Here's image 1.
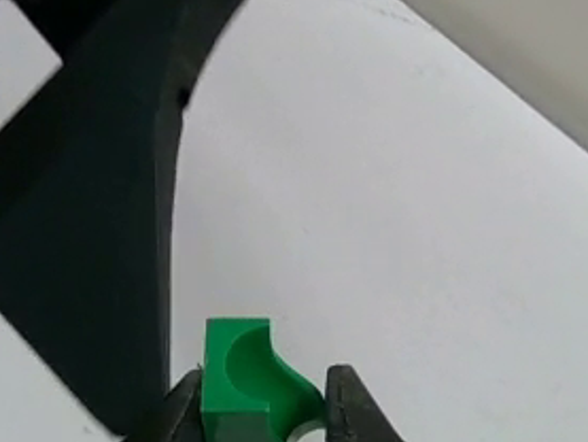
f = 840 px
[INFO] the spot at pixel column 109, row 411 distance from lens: 6 inches
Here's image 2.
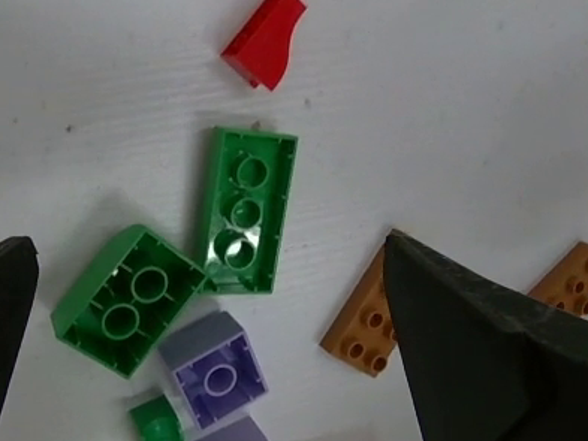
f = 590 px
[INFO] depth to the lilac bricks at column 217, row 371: 9 inches
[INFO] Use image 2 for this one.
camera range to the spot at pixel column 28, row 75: 7 inches
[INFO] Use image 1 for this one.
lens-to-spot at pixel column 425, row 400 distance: 20 inches
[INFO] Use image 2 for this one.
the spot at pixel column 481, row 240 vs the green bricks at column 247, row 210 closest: The green bricks at column 247, row 210
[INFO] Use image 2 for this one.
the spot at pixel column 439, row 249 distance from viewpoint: 11 inches
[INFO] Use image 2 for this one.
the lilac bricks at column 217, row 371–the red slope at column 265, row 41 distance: 5 inches
